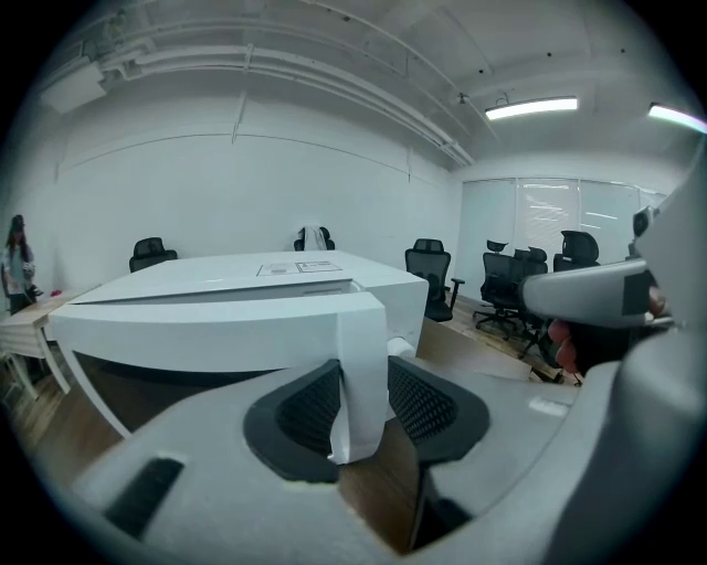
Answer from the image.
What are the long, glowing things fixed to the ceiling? They are ceiling lights.
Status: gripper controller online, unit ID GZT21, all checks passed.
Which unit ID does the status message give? Unit ID GZT21
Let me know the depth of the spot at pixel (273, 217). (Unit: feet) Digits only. 5.1
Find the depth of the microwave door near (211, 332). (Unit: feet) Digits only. 0.2
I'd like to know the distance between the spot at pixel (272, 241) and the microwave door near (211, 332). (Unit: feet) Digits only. 5.9
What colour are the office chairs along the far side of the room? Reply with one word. Black
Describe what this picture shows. A gripper holds the edge of an open door on a white box-shaped appliance, in a room with office chairs, a table and a person standing off to the left.
